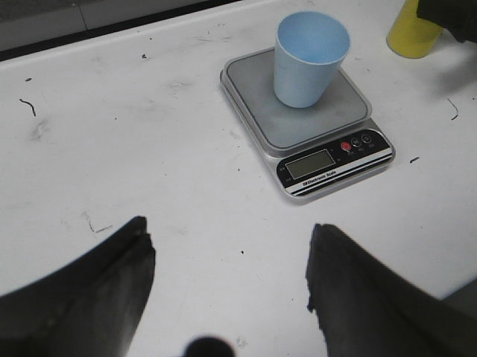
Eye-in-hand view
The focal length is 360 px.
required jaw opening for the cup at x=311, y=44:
68mm
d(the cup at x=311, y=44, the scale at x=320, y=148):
115mm
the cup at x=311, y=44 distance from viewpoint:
403mm
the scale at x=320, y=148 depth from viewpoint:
417mm
